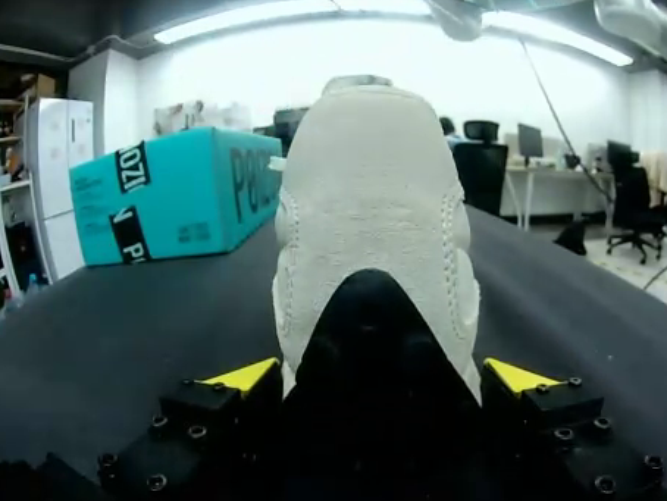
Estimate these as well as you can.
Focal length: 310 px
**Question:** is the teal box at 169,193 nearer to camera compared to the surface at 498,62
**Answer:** yes

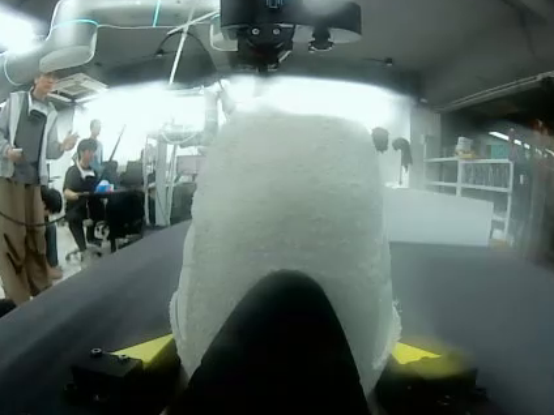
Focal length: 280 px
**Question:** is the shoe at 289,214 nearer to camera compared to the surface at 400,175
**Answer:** yes

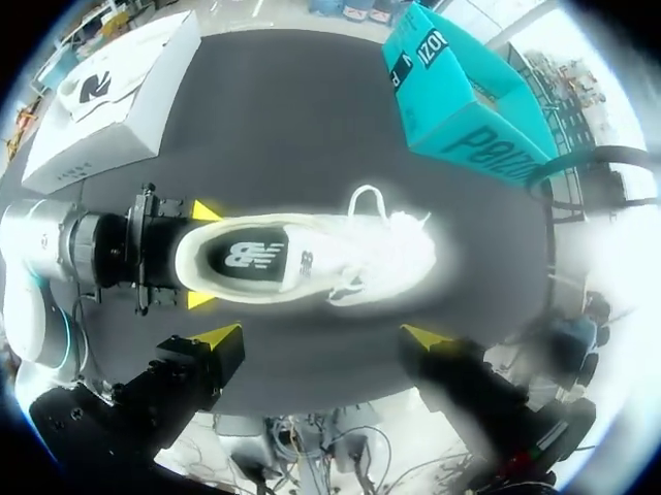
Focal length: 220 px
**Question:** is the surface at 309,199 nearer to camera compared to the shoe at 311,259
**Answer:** no

